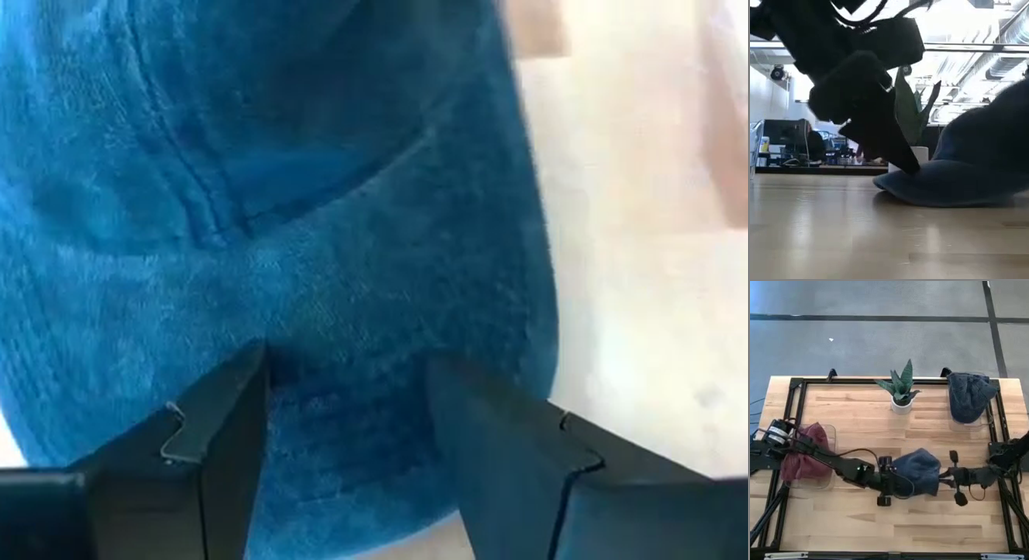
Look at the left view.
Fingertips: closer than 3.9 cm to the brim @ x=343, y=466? Yes
